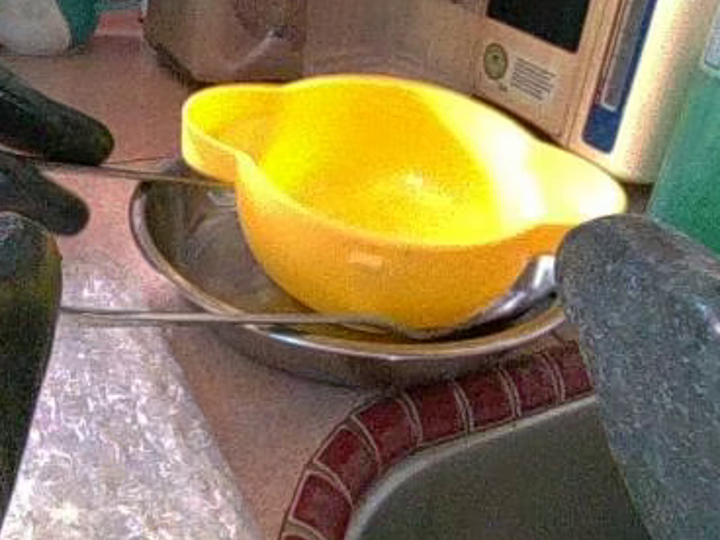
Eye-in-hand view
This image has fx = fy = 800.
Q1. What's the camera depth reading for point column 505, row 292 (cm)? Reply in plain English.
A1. It's roughly 26.7 cm from the lens.

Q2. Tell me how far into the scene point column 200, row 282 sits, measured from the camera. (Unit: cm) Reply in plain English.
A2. Estimated at 28.0 cm.

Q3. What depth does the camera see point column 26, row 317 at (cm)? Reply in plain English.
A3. Roughly 8.2 cm from the viewpoint.

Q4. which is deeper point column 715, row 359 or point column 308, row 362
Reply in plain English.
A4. Point column 308, row 362 is more distant.

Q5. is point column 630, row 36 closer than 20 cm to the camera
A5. no

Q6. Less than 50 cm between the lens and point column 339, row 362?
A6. yes

